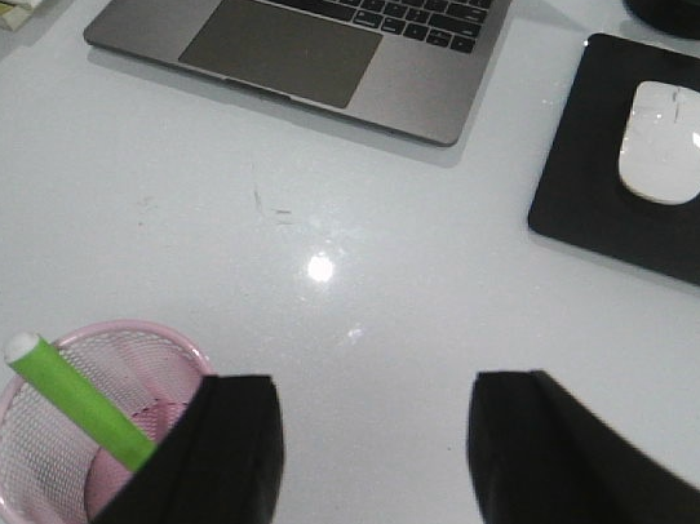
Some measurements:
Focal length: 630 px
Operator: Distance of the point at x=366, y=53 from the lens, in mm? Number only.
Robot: 484
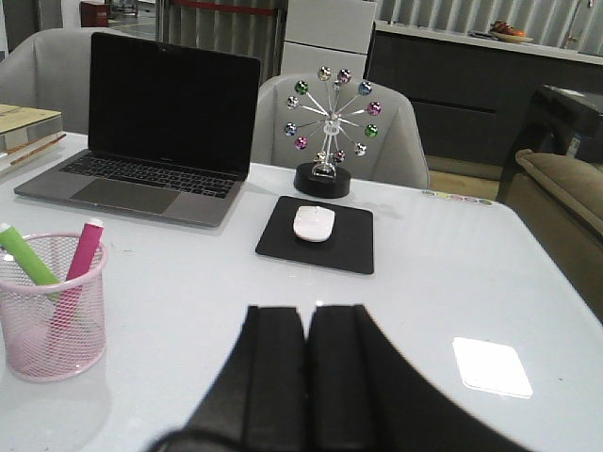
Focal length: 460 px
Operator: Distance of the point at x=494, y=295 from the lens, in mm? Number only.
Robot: 610
